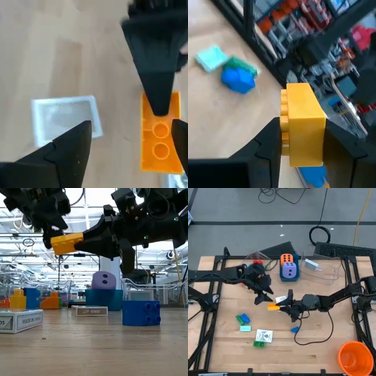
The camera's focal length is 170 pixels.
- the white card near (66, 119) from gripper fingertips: 15.3 cm
